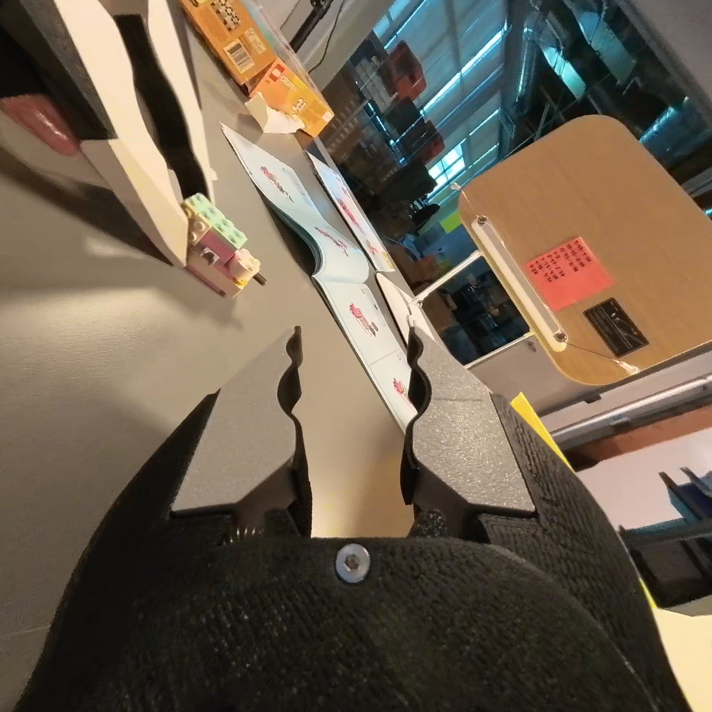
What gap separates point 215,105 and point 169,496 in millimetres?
406

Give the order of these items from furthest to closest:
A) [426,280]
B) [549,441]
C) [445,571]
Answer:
[426,280] → [549,441] → [445,571]

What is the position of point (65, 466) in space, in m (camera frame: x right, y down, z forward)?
(-0.090, 0.034, 0.092)

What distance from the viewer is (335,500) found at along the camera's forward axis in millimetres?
173

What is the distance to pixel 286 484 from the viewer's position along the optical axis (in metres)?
0.07

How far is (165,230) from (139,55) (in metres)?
0.07

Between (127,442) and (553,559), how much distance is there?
0.13m

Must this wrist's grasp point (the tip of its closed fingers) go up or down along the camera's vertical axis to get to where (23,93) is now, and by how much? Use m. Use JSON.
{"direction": "up", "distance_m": 0.074}

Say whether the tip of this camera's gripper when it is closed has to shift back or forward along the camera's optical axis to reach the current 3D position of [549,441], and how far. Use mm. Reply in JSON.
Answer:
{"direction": "forward", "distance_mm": 135}

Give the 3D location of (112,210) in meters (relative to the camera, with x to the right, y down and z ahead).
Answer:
(-0.124, -0.074, 0.152)

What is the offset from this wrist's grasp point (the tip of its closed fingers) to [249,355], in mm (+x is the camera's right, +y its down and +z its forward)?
(-63, 13, 23)

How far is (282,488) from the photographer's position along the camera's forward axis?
7.0 centimetres

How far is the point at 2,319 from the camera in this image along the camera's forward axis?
98mm

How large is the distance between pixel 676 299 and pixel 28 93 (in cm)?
56.6

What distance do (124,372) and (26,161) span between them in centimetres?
9.8

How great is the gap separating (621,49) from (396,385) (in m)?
4.16

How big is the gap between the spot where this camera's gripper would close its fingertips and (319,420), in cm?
7.5

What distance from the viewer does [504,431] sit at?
0.08 meters

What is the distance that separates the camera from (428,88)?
4426 millimetres

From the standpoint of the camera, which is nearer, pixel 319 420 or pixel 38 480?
pixel 38 480

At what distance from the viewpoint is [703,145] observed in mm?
2615

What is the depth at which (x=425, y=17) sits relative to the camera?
3.46 meters

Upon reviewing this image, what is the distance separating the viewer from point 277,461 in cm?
7.2

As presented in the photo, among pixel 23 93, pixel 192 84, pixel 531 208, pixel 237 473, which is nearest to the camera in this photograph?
pixel 237 473

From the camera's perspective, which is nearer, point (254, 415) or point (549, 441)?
point (254, 415)

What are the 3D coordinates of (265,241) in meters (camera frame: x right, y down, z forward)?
(-0.078, -0.098, 0.257)
